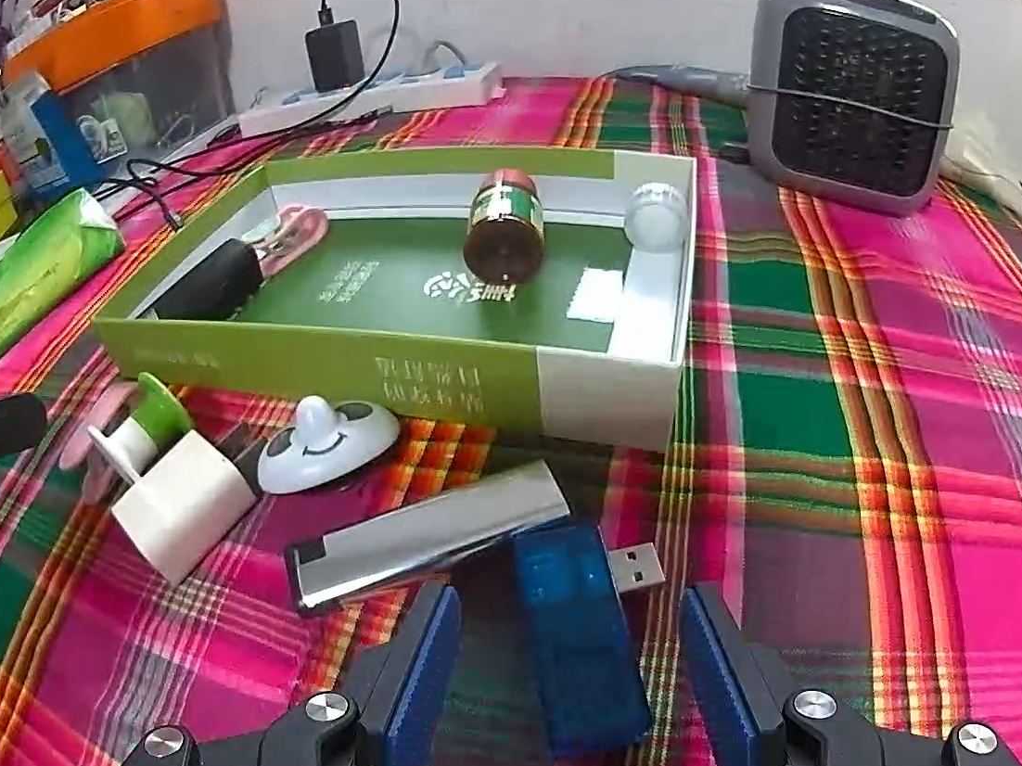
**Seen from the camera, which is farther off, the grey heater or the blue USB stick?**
grey heater

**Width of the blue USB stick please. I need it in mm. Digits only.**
22

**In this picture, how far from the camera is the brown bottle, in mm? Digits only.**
203

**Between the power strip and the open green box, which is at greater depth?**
power strip

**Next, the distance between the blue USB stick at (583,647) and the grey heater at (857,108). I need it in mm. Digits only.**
294

